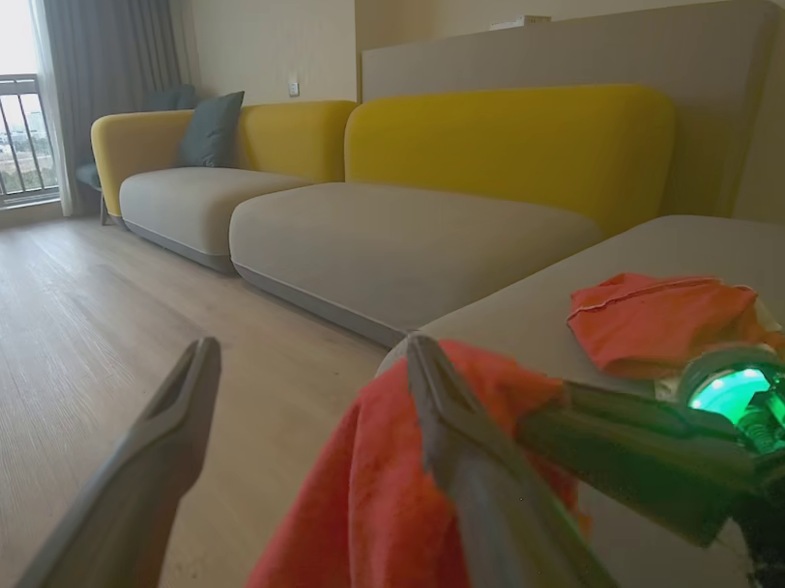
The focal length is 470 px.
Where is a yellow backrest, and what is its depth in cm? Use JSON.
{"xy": [565, 147], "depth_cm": 131.8}
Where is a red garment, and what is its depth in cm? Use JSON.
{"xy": [646, 321], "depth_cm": 50.1}
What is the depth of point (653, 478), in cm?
13.3
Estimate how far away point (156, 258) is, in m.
2.302
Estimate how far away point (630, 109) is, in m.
1.218
